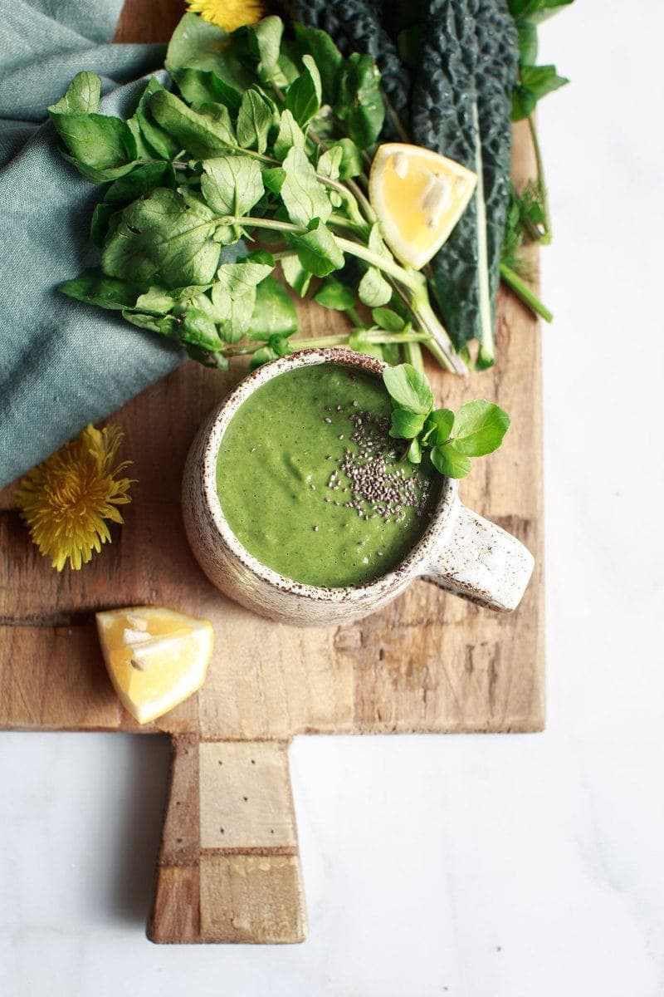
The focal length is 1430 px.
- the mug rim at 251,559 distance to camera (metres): 0.484
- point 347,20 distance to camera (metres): 0.537
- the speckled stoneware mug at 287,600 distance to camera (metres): 0.493
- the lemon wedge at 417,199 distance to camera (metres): 0.538
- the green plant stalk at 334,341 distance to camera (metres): 0.555
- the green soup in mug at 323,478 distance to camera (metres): 0.496
